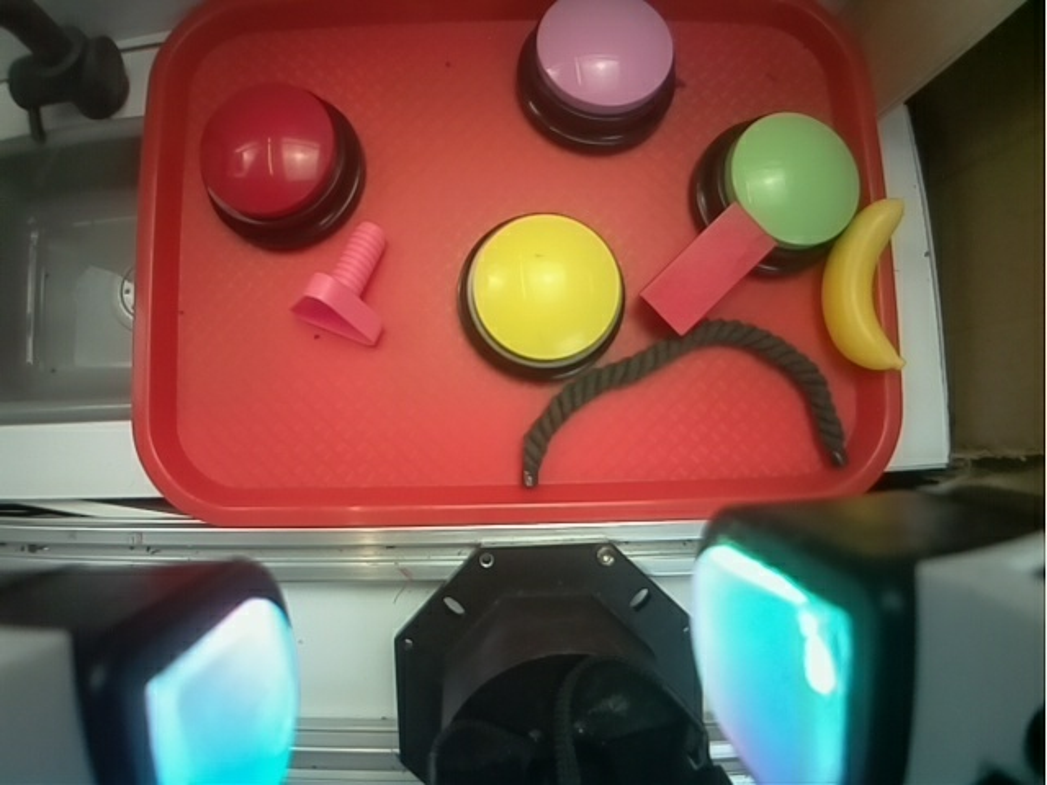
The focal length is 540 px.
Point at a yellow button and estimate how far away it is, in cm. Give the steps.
Pixel: (543, 288)
Edge pixels: (543, 215), (543, 378)
Size in pixels = 378 - 215 = 163 px
True size: about 8.3 cm
Depth = focal length * true size / size in pixels = 540 * 8.3 / 163 = 27.5 cm
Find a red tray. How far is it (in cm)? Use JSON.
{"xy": [180, 440], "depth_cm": 29.6}
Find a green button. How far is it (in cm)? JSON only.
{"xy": [792, 177], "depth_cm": 26.9}
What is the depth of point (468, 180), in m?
0.30
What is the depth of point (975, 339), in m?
0.29
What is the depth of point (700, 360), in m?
0.30
